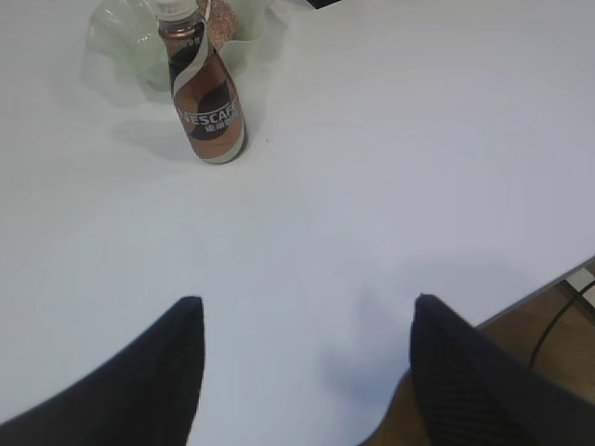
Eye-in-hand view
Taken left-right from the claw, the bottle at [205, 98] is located 8.2 cm to the left.
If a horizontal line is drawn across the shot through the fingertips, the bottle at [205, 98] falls above it.
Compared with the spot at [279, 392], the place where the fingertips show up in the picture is higher.
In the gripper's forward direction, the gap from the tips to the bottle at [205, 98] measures 29.3 cm.
